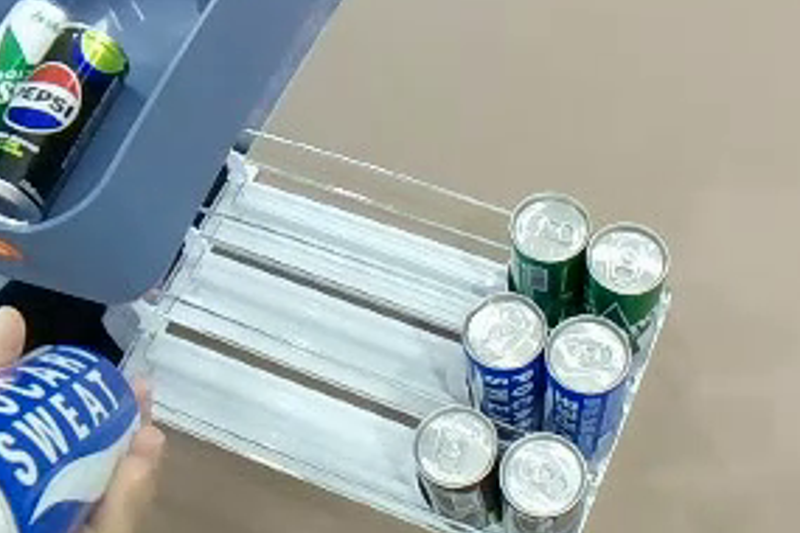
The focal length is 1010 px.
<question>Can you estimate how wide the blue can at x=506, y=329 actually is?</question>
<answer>4.3cm wide.</answer>
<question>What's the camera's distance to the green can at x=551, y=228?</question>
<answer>It's 62.9cm away.</answer>
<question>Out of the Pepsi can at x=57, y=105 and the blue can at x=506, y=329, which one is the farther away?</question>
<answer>The blue can lies farther out.</answer>
